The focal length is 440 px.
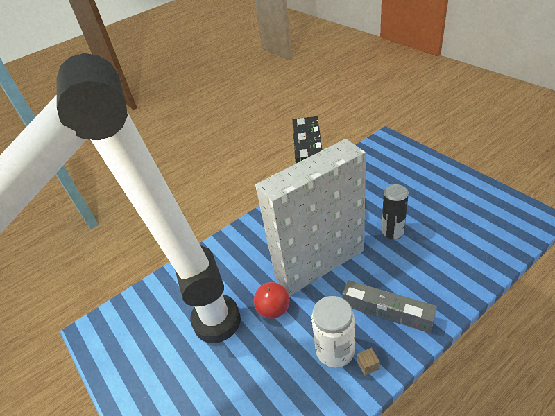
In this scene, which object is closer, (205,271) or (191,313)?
(205,271)

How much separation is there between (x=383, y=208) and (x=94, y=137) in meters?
0.656

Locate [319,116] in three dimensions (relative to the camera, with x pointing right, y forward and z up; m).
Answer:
(0.277, 2.912, 0.602)

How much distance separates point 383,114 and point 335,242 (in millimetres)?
2083

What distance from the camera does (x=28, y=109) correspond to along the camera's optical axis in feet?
6.263

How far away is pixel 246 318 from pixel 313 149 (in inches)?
15.58

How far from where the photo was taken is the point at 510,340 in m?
1.665

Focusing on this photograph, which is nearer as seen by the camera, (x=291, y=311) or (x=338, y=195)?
(x=338, y=195)

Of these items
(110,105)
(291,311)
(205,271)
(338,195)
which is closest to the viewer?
(110,105)

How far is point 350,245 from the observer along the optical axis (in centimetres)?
98.7

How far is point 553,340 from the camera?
5.388 feet

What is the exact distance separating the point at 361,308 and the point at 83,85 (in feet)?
2.176

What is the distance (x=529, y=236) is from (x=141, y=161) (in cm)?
86.6

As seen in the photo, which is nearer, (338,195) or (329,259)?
(338,195)

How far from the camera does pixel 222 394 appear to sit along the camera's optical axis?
0.827 m

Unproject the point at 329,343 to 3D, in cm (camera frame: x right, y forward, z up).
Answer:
(9.2, 77.0, -23.7)

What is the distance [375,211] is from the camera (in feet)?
3.660

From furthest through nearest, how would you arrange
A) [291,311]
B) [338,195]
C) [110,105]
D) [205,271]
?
[291,311], [338,195], [205,271], [110,105]

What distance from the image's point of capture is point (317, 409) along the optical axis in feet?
2.580

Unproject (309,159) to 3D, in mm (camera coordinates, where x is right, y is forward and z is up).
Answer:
(60, 838, 93)

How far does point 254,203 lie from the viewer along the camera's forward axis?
2387 millimetres

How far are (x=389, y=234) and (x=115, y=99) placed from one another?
709mm

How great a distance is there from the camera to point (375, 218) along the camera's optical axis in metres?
1.098
